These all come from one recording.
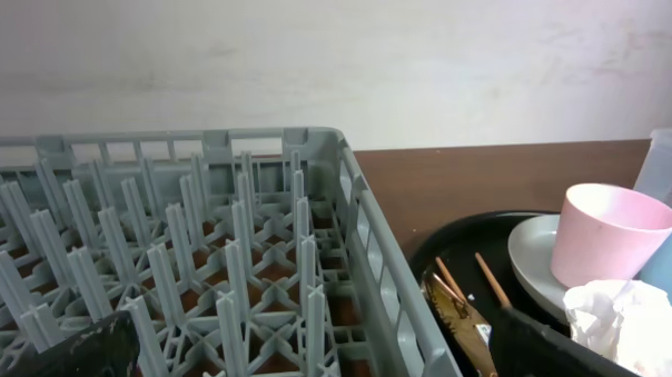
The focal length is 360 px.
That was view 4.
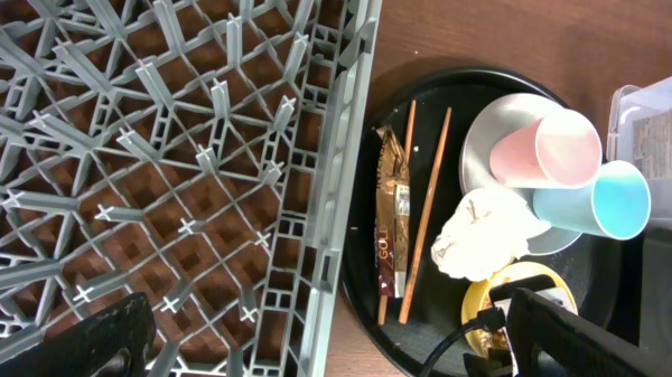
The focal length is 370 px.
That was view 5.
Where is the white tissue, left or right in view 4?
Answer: right
